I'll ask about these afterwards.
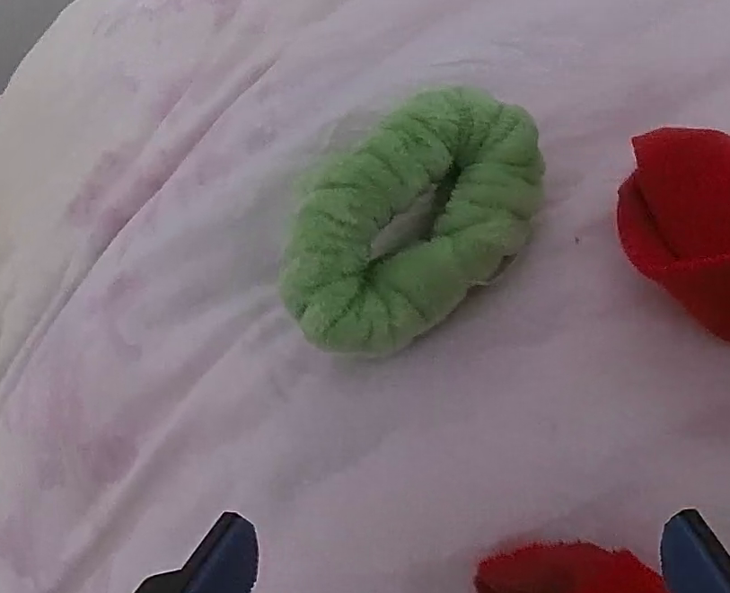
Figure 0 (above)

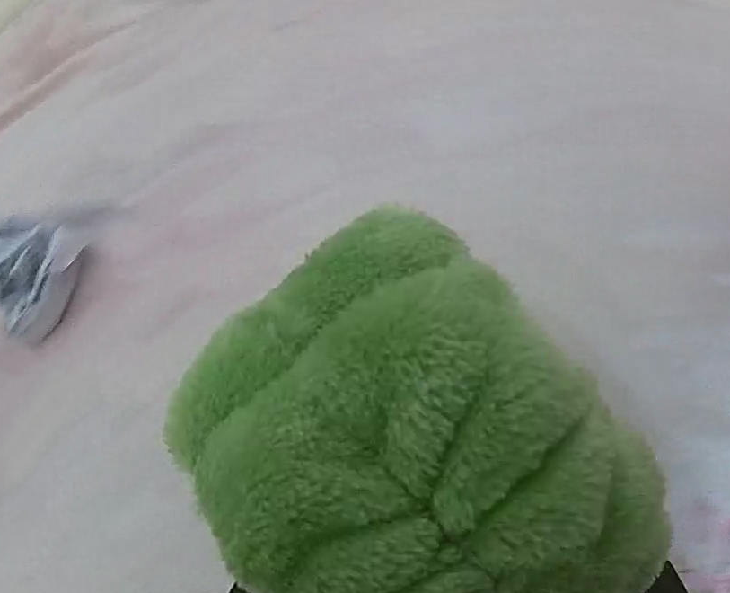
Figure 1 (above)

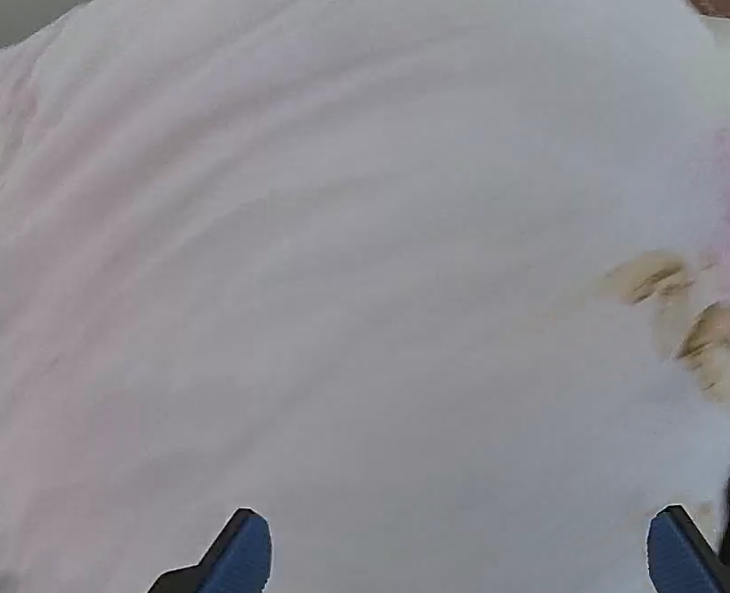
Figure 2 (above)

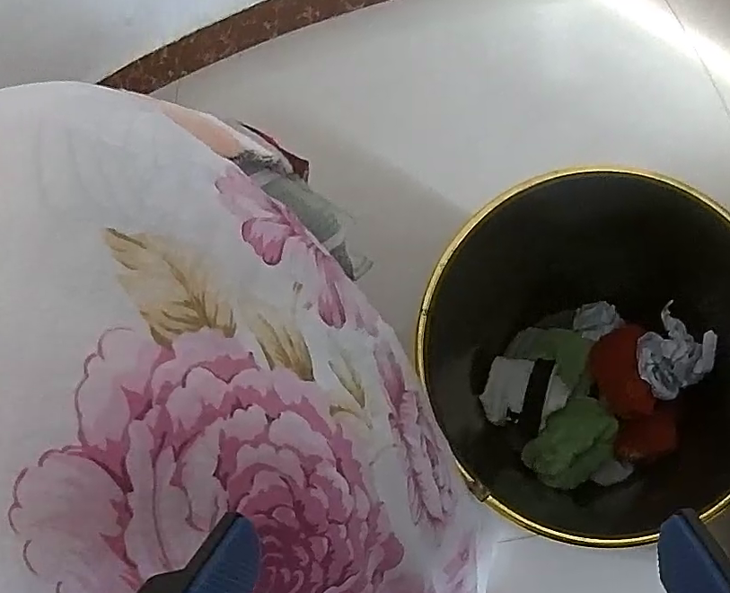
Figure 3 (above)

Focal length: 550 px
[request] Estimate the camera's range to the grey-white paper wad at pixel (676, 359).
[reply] 17.3 inches
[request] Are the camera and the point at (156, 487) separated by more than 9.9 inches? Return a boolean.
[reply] False
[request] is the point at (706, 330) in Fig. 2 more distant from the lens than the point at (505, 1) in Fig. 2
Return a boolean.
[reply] False
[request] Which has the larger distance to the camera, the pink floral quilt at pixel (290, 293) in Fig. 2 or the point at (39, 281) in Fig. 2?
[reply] The point at (39, 281) in Fig. 2
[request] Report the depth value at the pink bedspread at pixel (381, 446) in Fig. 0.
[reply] 7.3 inches
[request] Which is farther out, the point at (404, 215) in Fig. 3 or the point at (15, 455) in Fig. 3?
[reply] The point at (404, 215) in Fig. 3
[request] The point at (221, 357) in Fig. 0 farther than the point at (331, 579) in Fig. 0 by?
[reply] 2.0 inches
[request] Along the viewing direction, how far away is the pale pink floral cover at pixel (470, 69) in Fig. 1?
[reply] 8.2 inches
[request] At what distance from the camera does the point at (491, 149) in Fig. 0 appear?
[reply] 6.4 inches
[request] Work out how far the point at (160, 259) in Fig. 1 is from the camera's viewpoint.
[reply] 8.7 inches
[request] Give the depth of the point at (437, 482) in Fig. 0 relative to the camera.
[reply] 6.9 inches
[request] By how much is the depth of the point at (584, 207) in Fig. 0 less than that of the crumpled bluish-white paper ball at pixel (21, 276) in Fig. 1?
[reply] 2.1 inches
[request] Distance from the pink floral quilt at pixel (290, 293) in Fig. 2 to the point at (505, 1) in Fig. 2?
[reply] 5.5 inches
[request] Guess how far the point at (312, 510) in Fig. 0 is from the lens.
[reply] 7.4 inches
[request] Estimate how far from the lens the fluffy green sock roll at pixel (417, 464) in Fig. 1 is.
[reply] 2.7 inches
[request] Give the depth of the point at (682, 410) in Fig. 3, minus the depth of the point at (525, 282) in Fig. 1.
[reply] 11.4 inches
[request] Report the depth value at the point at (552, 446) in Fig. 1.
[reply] 2.6 inches
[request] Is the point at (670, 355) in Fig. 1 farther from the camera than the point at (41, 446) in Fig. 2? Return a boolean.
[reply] False
